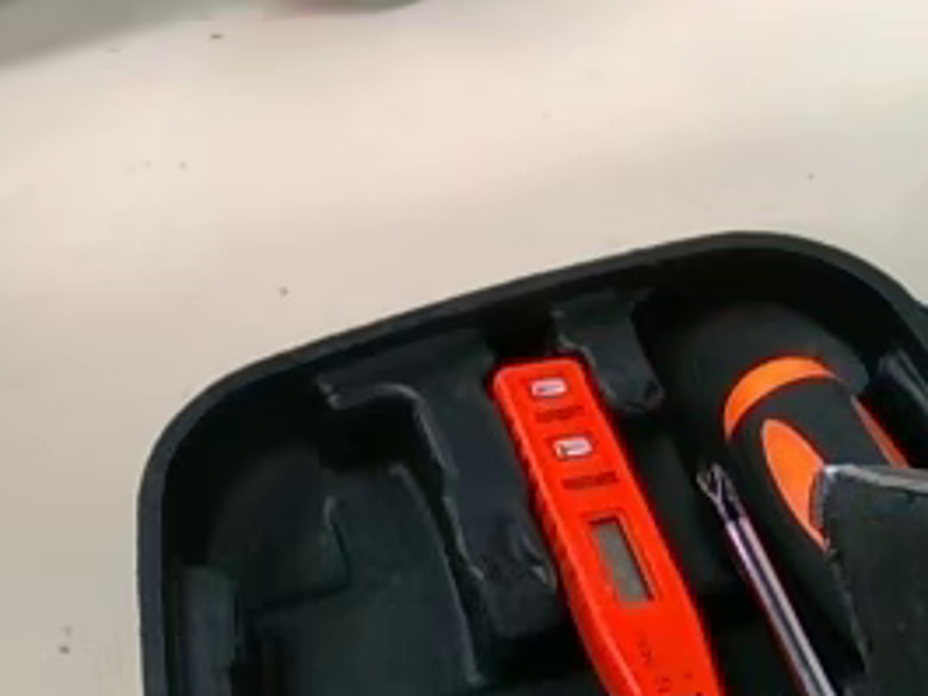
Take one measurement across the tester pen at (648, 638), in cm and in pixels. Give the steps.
Actual size ≈ 1.8 cm
Endpoints: (589, 662), (699, 618)
Size in pixels = √((699 - 589)² + (662 - 618)²) = 118 px
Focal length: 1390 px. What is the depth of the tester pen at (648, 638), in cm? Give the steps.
Depth = focal length · actual size / size in pixels = 1390 · 1.8 / 118 = 21.2 cm
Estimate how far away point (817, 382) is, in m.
0.232
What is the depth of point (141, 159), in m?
0.334
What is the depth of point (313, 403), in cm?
25.3
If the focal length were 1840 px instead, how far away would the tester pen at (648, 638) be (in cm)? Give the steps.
Depth = focal length · actual size / size in pixels = 1840 · 1.8 / 118 = 28.1 cm
